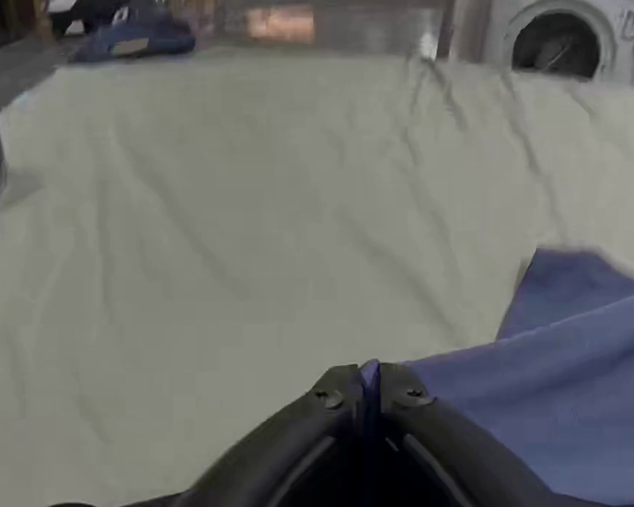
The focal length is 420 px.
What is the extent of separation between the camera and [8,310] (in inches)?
13.26

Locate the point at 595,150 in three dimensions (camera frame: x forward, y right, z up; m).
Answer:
(0.560, 0.452, 0.155)

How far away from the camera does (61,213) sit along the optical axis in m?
0.43

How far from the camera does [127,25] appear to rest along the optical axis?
0.84m

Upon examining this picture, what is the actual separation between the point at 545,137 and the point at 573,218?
20.2cm

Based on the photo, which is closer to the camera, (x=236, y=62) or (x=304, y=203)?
(x=304, y=203)

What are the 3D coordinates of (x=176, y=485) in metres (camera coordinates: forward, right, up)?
(0.258, -0.099, -0.164)

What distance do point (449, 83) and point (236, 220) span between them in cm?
52.4

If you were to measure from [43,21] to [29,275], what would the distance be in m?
4.70

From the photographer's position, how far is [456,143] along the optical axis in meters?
0.56

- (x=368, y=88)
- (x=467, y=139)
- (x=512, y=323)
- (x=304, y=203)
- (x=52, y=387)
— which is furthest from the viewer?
(x=368, y=88)

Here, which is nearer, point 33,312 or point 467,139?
point 33,312

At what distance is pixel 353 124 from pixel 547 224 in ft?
1.01

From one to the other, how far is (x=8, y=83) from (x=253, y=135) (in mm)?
2903

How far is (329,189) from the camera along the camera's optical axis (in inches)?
18.90

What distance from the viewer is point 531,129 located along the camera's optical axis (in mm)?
598

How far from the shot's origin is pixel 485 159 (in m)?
0.53

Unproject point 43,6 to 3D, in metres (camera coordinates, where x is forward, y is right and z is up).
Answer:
(3.323, -3.039, 2.464)

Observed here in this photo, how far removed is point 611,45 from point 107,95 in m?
1.57

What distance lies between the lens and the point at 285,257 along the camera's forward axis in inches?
15.91

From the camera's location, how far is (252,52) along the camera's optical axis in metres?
0.80

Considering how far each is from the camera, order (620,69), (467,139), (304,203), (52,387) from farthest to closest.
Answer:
(620,69), (467,139), (304,203), (52,387)

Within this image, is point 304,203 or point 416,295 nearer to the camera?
point 416,295
